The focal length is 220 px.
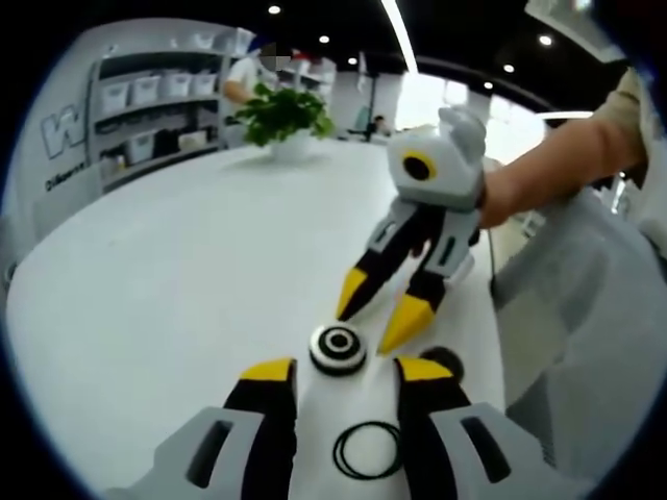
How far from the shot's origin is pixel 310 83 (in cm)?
299.4

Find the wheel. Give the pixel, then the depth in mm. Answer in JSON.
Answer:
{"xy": [338, 347], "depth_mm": 150}

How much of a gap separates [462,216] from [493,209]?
0.213 feet

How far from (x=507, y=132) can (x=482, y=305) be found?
5.479 metres

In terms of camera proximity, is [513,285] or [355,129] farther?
[355,129]

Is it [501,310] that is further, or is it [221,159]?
[221,159]

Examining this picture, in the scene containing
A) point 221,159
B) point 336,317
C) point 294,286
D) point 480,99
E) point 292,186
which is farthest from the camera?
point 480,99

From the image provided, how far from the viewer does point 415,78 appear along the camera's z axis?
355.0 cm

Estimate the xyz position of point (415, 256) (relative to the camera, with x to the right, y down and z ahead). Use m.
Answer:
(0.080, 0.001, 0.231)

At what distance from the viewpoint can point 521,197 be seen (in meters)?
0.187

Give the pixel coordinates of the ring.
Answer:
(367,450)

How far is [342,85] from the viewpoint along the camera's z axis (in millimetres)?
3897

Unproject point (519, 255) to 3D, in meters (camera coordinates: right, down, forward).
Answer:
(0.244, -0.001, 0.232)

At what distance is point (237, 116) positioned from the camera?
595mm

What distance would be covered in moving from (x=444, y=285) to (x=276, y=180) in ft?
1.630

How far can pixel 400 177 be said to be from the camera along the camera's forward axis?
173 millimetres

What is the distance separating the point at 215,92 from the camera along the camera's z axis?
4.970ft

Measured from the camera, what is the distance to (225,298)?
19.9 centimetres

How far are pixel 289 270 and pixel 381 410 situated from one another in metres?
0.175
